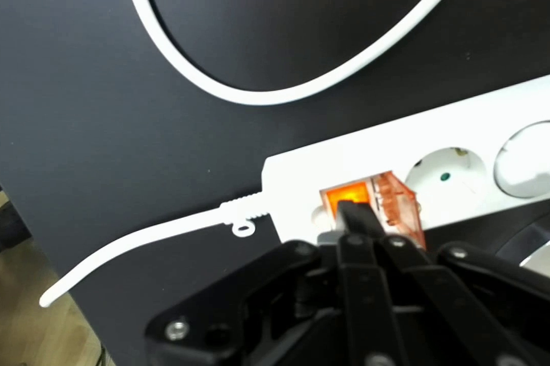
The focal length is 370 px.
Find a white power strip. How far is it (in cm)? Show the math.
Pixel: (472, 125)
Opposite edges: (433, 109), (465, 219)
Size in pixels = sqrt((465 - 433)**2 + (219 - 109)**2) = 115 px
Physical size ~ 5.9 cm
Depth = focal length * physical size / size in pixels = 370 * 5.9 / 115 = 19.0 cm
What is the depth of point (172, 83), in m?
0.192
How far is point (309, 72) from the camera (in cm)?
19.1
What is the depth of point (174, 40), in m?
0.183
